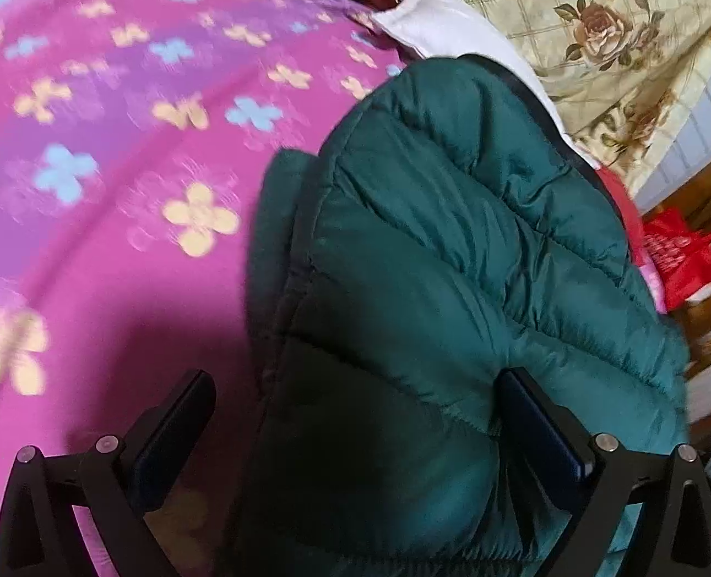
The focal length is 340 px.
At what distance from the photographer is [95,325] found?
103mm

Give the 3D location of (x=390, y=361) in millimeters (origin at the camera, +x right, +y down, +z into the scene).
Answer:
(8, 17, 76)

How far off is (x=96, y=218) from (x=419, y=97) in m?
0.14

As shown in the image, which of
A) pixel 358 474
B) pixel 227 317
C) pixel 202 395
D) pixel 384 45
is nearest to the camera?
pixel 358 474

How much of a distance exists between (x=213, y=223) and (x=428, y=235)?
0.11 metres

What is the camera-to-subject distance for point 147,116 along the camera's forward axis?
6.04 inches

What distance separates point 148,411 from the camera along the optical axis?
7.5 cm

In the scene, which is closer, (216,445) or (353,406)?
(353,406)

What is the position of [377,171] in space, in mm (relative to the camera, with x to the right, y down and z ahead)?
(6, -31, 87)

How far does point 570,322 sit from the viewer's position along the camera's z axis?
10.6cm

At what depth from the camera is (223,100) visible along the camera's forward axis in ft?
0.62

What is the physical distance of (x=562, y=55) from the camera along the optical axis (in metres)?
0.54

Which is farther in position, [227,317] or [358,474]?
[227,317]

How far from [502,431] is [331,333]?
2.42 inches

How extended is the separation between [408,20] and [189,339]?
488 mm

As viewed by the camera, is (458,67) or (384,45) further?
(384,45)

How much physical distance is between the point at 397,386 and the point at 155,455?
6.2 centimetres

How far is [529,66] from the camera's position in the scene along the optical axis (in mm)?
499

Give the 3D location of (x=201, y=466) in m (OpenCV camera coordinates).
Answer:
(-0.056, 0.066, 0.102)

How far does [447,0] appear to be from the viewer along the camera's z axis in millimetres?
445

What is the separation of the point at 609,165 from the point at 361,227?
89.3 cm

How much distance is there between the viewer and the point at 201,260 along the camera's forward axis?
0.455 feet

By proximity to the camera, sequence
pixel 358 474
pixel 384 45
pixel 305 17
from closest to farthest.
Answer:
pixel 358 474 → pixel 305 17 → pixel 384 45
